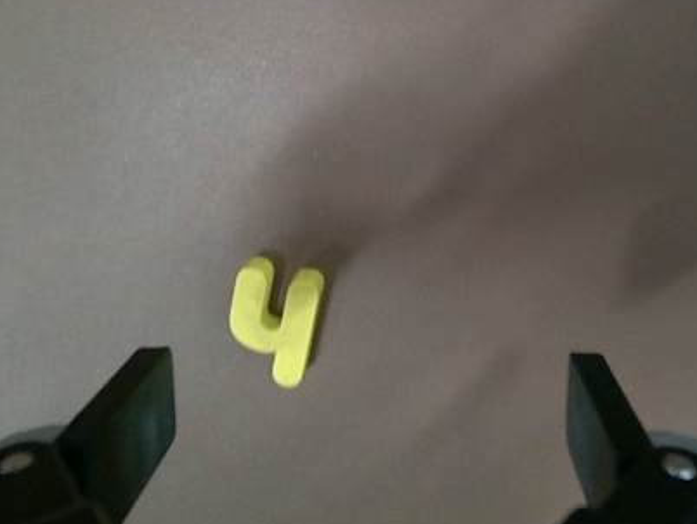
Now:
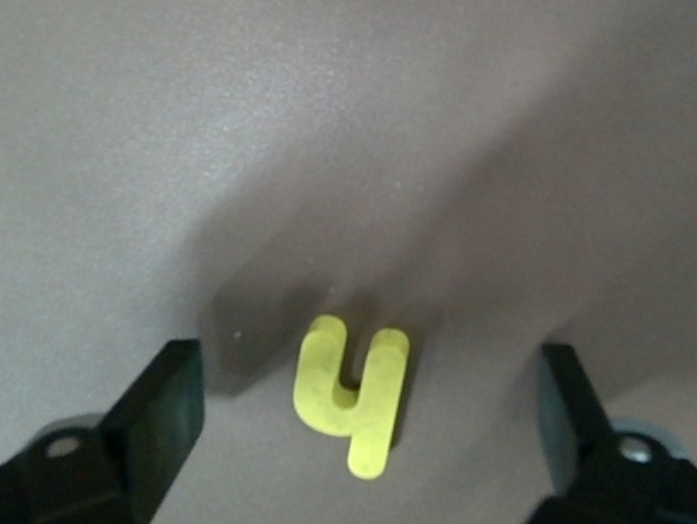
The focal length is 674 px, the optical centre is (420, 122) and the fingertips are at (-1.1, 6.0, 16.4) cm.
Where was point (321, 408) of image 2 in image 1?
[251, 330]
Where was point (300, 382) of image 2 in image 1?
[235, 308]
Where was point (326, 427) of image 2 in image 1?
[255, 345]
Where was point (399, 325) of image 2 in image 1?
[316, 264]
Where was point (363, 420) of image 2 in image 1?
[284, 340]
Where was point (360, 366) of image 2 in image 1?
[283, 297]
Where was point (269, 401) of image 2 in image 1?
[210, 323]
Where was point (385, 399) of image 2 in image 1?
[303, 323]
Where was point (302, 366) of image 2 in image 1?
[237, 296]
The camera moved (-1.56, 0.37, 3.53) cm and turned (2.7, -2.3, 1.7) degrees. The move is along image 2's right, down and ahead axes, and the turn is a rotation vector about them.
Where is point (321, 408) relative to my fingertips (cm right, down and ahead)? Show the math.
In image 1: (251, 330)
Lens distortion: small
Without the rotation = (251, 330) rotated by (-2.7, 2.3, -1.7) degrees = (284, 368)
Shift in y = 368 - 408 = -40 px
Pixels from centre = 368 - 122 = 246 px
Depth = (focal length * move down - pixels from centre * move ahead) / shift = (674 * 0.37 - 246 * 3.53) / (-40) = (249.38 - 868.38) / (-40) = -619 / (-40) = 15.5 cm
Right of the camera = (x - centre x) * depth / focal length = (321 - 420) * 15.5 / 674 = -2.3 cm
Down from the camera = (y - centre y) * depth / focal length = (408 - 122) * 15.5 / 674 = 6.6 cm
From the fingertips = (right, down, depth) - fingertips = (-2.3, 6.6, 15.5) - (-1.1, 6.0, 16.4) = (-1.2, 0.6, -0.9) cm
If I closed now, would that point be between the fingertips? yes
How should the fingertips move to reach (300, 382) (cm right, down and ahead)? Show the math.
In image 1: (235, 308)
Lens distortion: small
Without the rotation = (235, 308) rotated by (-2.7, 2.3, -1.7) degrees = (267, 346)
Shift in y = 346 - 382 = -36 px
Pixels from centre = 346 - 122 = 224 px
Depth = (focal length * move down - pixels from centre * move ahead) / shift = (674 * 0.37 - 224 * 3.53) / (-36) = (249.38 - 790.72) / (-36) = -541.34 / (-36) = 15.0 cm
Right of the camera = (x - centre x) * depth / focal length = (300 - 420) * 15.0 / 674 = -2.7 cm
Down from the camera = (y - centre y) * depth / focal length = (382 - 122) * 15.0 / 674 = 5.8 cm
From the fingertips = (right, down, depth) - fingertips = (-2.7, 5.8, 15.0) - (-1.1, 6.0, 16.4) = (-1.6, -0.2, -1.4) cm
If I closed now, would that point be between the fingertips? yes
